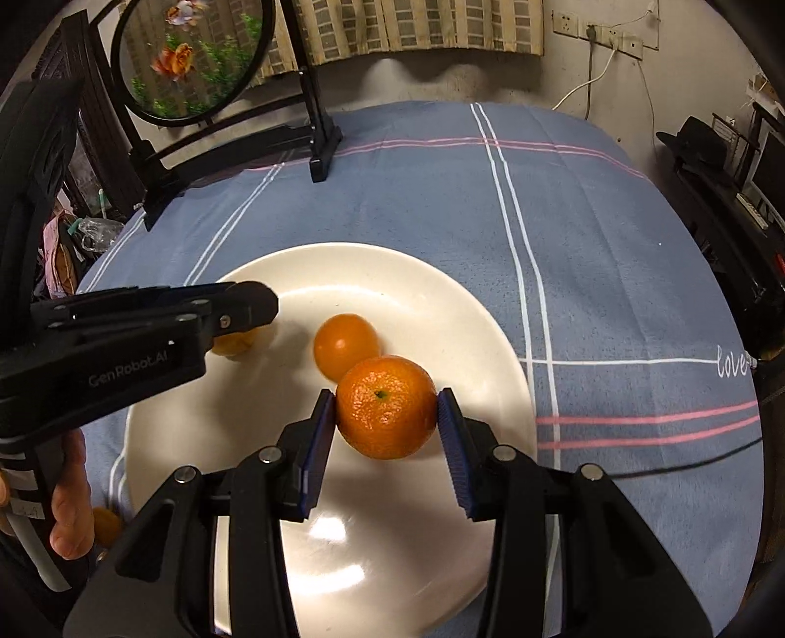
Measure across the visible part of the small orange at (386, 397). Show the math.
Real size ≈ 4.2 cm
Edges: (384, 356), (389, 459)
Size in pixels = √((389 − 384)² + (459 − 356)²) = 103 px
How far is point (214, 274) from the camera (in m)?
0.264
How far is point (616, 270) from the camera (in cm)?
18.4
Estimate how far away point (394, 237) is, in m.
0.243
